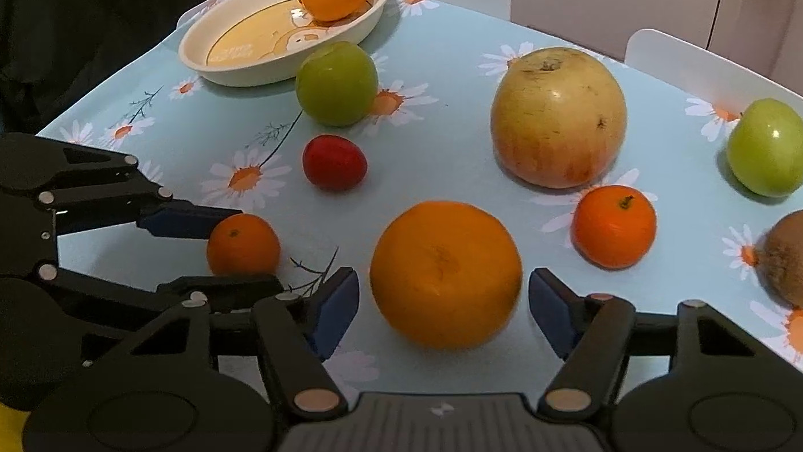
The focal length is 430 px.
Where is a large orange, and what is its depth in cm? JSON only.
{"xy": [444, 275], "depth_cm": 14.1}
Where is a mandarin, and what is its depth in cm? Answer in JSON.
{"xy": [242, 245], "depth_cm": 17.2}
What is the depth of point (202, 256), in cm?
21.1
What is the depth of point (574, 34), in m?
1.285
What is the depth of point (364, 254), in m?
0.205
